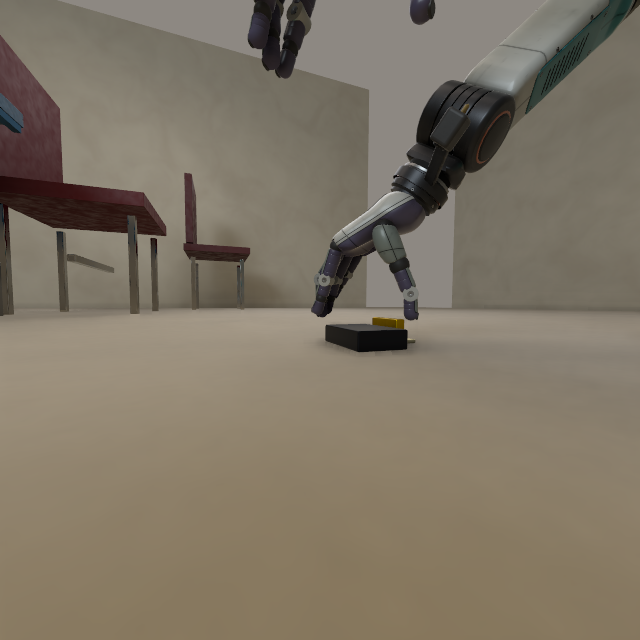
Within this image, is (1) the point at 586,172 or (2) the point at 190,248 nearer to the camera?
(2) the point at 190,248

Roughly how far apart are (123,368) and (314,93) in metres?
4.107

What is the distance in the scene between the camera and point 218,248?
219.7 centimetres

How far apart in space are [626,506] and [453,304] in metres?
4.494

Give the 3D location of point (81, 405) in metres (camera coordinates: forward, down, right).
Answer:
(0.138, 0.041, -0.114)

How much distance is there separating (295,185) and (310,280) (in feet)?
3.608

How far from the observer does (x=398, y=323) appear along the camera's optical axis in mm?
327

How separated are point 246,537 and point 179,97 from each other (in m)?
3.883

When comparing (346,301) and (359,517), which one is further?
(346,301)

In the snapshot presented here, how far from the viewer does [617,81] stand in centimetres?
243.4

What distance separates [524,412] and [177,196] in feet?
11.300

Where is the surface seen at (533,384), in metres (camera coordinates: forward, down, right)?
(0.178, 0.040, 0.132)

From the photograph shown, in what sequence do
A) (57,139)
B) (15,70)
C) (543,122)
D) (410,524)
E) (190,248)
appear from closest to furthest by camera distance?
(410,524)
(15,70)
(57,139)
(190,248)
(543,122)

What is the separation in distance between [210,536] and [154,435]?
0.197 ft

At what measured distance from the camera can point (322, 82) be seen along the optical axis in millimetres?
3365

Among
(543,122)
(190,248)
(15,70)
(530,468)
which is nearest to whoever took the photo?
(530,468)

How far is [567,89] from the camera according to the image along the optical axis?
2.778 metres

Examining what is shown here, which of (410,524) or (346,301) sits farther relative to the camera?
(346,301)

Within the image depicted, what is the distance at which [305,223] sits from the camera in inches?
133.41

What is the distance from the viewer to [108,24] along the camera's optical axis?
266.0 cm

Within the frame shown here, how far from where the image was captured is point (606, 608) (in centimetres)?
4.7

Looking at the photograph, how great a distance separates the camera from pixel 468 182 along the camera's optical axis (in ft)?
12.730

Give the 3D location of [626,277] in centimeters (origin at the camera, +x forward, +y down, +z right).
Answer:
(239.8, -35.4, 255.1)
